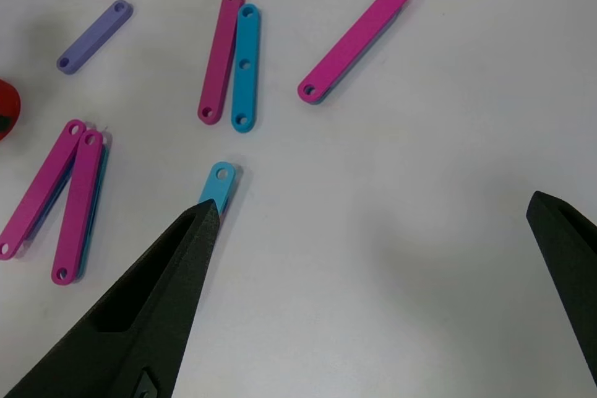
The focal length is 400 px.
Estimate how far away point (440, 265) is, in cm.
28.3
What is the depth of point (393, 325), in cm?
27.8
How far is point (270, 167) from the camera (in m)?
0.32
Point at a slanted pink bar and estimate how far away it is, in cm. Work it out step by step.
Position in the image: (49, 175)
Opposite edges: (0, 259), (81, 122)
Size in the image = sqrt((81 - 0)^2 + (259 - 122)^2) = 159 px
Physical size ≈ 12.8 cm
Depth = focal length * physical size / size in the image = 400 * 12.8 / 159 = 32.2 cm
